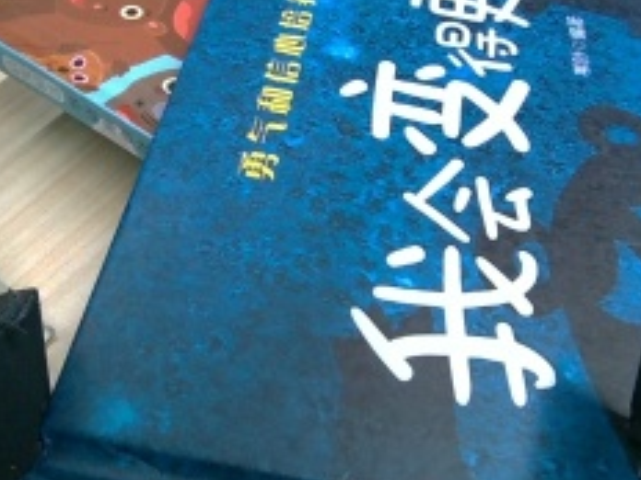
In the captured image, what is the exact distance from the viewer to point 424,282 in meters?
0.097

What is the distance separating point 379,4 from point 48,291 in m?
0.107

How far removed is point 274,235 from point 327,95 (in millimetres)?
37

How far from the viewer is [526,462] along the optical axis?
0.083m

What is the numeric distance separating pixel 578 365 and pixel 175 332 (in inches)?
2.40

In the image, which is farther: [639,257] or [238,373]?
[639,257]

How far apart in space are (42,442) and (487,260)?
73 mm

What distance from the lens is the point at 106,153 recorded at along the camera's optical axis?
17.0cm

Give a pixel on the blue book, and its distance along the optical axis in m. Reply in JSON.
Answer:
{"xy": [421, 216], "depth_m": 0.104}

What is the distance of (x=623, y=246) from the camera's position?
106 millimetres

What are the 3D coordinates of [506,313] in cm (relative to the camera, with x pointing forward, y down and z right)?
(9.5, 1.2, 2.9)

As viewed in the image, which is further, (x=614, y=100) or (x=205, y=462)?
(x=614, y=100)

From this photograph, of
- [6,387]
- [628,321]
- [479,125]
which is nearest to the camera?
[6,387]

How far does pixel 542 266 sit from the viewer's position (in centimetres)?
10.1

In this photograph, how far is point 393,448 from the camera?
82 millimetres

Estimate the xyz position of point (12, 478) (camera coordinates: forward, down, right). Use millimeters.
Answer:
(72, 30, -39)

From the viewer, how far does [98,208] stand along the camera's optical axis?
16.0 centimetres

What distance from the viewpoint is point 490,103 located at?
0.414ft
